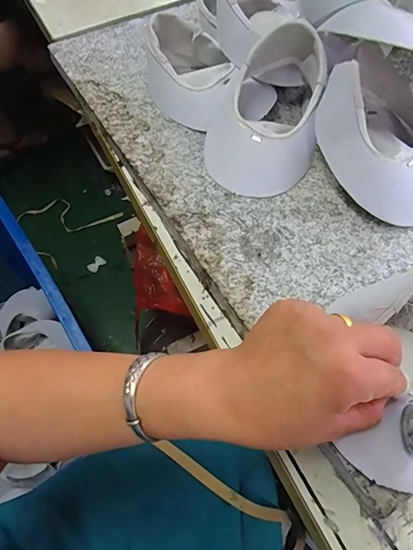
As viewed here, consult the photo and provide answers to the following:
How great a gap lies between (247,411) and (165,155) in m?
0.268

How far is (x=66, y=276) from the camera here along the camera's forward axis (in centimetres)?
118.9

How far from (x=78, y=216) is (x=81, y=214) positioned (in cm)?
1.2

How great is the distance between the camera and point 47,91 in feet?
4.320

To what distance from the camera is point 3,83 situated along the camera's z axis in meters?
1.280

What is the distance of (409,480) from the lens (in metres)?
0.240

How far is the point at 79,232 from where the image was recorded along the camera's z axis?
1271 millimetres

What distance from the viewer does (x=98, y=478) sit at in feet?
1.357

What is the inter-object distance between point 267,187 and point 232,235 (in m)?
0.062

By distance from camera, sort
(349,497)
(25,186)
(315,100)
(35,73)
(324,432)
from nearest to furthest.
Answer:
(324,432)
(349,497)
(315,100)
(35,73)
(25,186)

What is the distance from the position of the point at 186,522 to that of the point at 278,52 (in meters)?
0.476

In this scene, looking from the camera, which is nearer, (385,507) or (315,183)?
(385,507)

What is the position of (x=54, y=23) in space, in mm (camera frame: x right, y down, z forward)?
(-206, -343, 525)

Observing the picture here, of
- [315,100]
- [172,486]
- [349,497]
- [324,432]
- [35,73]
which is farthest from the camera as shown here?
[35,73]

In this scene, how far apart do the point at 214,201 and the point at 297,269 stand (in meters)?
0.101

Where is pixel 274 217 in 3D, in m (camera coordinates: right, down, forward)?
(0.062, -0.053, 0.351)

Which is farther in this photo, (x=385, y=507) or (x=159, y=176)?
(x=159, y=176)

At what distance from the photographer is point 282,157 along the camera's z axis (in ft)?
1.181

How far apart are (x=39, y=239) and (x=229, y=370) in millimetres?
1169

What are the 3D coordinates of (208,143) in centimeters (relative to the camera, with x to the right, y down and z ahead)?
(0.2, -13.3, 39.1)

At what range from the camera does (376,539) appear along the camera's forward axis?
251 mm

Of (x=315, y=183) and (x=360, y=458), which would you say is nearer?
(x=360, y=458)

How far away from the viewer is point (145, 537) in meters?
0.374
